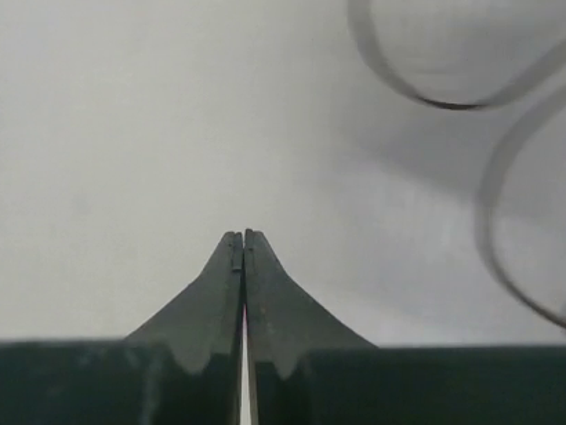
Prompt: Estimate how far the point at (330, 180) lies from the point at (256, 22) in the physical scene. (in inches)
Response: 2.4

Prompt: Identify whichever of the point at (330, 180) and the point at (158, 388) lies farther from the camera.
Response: point at (330, 180)

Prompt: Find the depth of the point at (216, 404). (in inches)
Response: 2.5

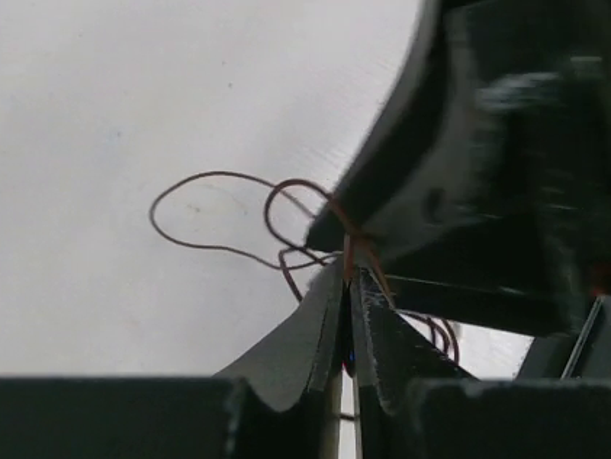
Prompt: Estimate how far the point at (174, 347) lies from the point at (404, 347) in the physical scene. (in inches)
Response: 11.0

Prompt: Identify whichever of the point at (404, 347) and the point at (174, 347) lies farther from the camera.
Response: point at (174, 347)

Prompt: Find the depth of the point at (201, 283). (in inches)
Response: 14.0

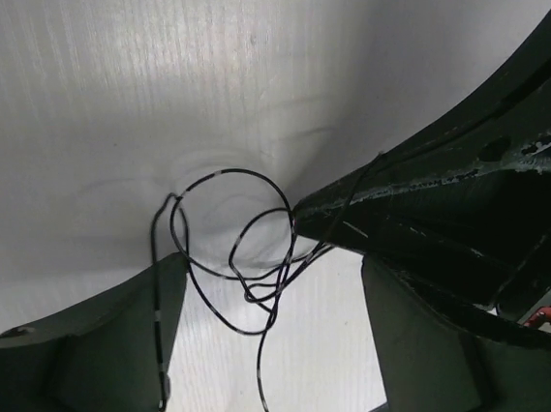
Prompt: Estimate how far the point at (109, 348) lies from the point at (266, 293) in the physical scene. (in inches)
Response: 3.9

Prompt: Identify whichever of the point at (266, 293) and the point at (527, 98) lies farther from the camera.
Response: point at (266, 293)

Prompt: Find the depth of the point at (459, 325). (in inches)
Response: 3.0

